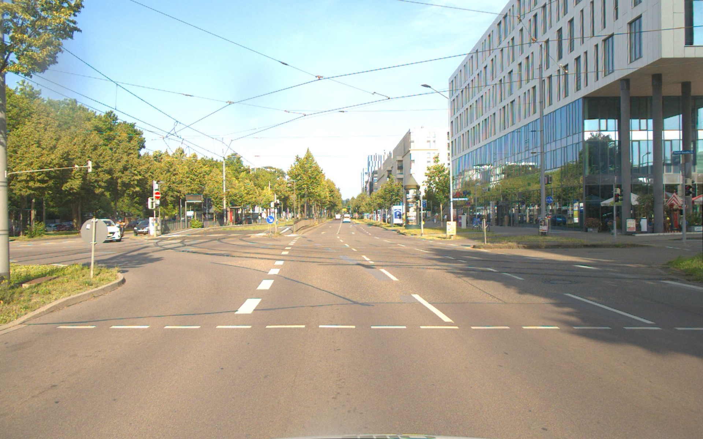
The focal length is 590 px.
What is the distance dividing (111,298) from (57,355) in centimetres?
442

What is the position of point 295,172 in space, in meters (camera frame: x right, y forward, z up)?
(-6.75, 64.24, 4.46)

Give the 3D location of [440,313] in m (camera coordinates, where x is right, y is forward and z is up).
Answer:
(1.28, 9.07, -1.43)

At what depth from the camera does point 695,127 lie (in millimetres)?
49204

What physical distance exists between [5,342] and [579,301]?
8707mm

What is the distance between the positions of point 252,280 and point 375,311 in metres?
4.81

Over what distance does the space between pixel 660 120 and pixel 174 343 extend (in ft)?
138

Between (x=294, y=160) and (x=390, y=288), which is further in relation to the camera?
(x=294, y=160)

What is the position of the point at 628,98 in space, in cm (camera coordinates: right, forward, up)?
(1950, 4259, 805)

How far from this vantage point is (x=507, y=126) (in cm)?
7159

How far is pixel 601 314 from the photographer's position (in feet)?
29.7

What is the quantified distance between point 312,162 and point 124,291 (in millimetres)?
64530

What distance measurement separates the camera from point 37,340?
7.14 metres

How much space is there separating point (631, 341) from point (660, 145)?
127ft

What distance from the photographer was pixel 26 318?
27.6ft

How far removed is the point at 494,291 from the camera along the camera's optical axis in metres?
11.7

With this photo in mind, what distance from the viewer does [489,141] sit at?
79540mm

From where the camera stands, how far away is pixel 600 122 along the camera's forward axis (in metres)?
49.2

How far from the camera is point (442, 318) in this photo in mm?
8721

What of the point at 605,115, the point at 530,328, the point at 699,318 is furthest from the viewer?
the point at 605,115

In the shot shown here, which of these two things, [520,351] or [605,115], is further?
[605,115]

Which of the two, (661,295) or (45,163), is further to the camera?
(45,163)

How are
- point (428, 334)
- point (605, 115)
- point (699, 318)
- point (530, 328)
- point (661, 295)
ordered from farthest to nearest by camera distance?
point (605, 115) > point (661, 295) > point (699, 318) > point (530, 328) > point (428, 334)
